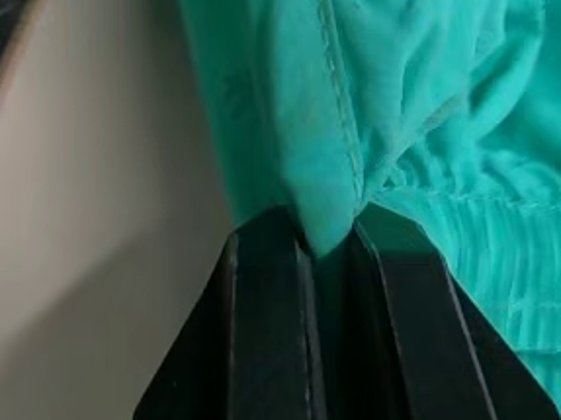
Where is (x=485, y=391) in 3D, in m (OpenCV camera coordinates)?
(0.017, 0.015, 0.066)

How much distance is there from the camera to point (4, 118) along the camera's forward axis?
129 millimetres

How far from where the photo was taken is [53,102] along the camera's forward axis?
5.25 inches

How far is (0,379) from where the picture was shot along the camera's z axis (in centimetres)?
11.3

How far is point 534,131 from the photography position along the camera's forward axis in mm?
140

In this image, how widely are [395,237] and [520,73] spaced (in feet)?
0.24

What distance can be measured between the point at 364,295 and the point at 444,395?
0.01m

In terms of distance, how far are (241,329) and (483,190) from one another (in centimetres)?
7.0

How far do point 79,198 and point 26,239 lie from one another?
11mm

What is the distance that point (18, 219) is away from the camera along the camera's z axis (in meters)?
0.12

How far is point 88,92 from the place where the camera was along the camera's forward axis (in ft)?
0.45

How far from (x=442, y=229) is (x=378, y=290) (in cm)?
4.8

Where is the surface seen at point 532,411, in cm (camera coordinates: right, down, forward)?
(2.1, 1.7, 6.6)

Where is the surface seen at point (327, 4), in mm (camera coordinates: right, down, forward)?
(6, -26, 95)

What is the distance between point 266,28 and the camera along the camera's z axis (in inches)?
3.69

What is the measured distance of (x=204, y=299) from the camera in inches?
2.94

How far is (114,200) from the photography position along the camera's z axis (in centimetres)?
13.0
